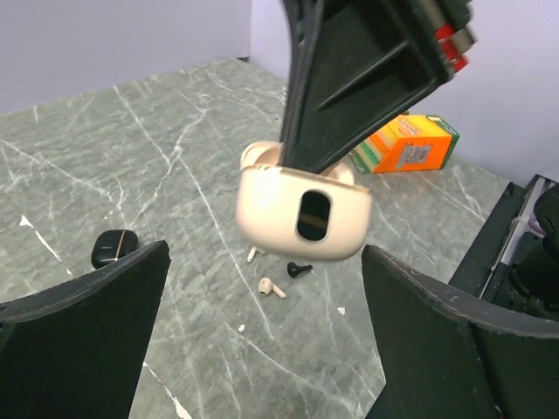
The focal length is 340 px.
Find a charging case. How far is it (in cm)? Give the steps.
Location: (113, 246)
Edges: (92, 254), (135, 234)
Span in the image = sqrt((135 - 92)^2 + (254 - 234)^2) = 47 px
True span: about 4.8 cm
Depth = focal length * true span / span in the image = 340 * 4.8 / 47 = 34.7 cm
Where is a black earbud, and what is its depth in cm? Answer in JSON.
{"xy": [298, 268], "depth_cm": 38.4}
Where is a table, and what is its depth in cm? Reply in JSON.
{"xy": [175, 174], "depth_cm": 50.3}
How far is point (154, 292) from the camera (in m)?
0.133
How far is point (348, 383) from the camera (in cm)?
30.7
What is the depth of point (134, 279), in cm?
11.5
